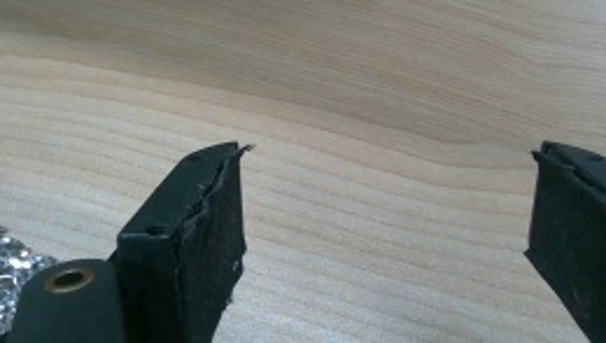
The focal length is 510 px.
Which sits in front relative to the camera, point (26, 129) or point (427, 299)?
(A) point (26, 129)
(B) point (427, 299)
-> B
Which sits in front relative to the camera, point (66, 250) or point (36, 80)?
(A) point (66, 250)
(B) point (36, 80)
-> A
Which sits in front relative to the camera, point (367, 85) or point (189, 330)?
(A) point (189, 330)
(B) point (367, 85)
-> A
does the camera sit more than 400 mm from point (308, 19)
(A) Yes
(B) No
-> B
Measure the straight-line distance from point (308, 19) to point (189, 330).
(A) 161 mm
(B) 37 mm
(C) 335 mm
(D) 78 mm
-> A
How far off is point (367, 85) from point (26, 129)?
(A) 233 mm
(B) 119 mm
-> B
